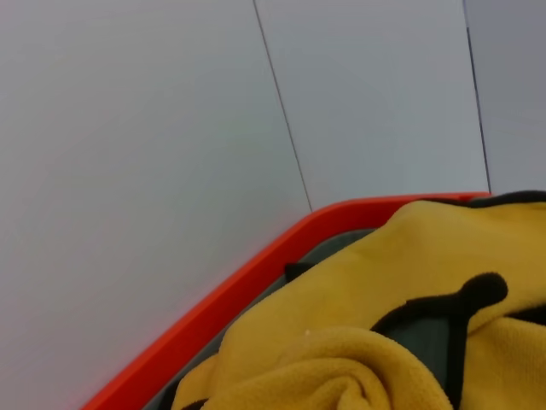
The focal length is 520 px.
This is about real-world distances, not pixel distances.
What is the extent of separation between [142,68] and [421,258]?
0.650ft

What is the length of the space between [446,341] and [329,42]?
0.932ft

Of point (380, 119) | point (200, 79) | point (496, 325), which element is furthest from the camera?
point (380, 119)

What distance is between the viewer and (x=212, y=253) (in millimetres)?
362

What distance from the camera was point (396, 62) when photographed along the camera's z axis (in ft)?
1.689

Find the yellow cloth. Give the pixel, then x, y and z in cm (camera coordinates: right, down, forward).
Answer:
(358,300), at (5.5, 5.6, 31.1)

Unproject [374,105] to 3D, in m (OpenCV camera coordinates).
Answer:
(0.104, -0.098, 0.503)

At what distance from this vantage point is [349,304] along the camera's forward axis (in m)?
0.315

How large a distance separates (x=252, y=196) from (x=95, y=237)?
128 millimetres

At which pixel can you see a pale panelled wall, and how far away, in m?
(171, 129), 0.327 m

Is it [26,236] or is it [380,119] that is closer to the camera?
[26,236]

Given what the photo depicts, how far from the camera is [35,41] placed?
26.1 centimetres

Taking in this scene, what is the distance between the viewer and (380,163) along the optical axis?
1.652ft

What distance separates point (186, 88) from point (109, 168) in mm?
75

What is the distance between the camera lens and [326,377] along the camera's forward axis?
0.775ft

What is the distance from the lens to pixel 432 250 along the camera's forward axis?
1.007ft

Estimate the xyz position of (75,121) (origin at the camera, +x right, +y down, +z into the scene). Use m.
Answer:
(-0.103, -0.046, 0.281)

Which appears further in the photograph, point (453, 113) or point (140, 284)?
point (453, 113)

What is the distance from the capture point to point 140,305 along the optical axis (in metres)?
0.323
